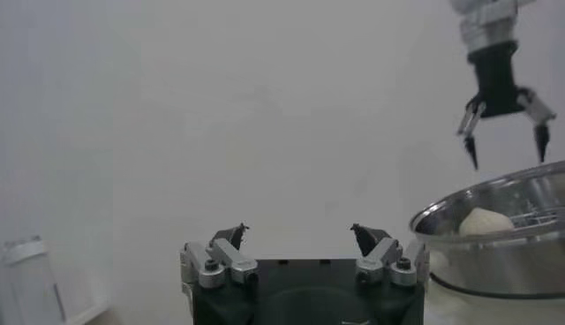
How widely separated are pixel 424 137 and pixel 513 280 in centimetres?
44.1

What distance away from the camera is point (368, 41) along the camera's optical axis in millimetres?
658

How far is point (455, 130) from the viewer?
683 mm

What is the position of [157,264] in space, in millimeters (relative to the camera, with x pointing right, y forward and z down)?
(-290, 662, 230)

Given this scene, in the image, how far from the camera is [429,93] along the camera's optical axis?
680mm

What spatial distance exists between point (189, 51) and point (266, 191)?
1.168ft

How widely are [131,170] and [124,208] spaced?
90 millimetres

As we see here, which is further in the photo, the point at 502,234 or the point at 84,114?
the point at 84,114

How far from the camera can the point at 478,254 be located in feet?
1.030

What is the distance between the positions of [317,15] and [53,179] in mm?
702

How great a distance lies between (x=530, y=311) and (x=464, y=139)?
0.266 metres

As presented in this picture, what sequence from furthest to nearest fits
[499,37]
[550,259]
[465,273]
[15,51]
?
[15,51]
[499,37]
[465,273]
[550,259]

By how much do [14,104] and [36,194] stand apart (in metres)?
0.206

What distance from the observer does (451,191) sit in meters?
0.681

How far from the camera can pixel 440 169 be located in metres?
0.686

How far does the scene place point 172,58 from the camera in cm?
64.4

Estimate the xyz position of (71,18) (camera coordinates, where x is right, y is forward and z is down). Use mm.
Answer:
(-467, 632, -320)

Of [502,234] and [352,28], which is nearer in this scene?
[502,234]

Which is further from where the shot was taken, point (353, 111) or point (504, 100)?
point (353, 111)

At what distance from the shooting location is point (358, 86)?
664 mm

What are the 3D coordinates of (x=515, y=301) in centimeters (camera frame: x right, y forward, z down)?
(23.7, 29.5, 14.1)

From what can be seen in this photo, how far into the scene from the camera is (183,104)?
650mm

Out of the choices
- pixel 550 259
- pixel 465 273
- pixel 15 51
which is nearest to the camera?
pixel 550 259
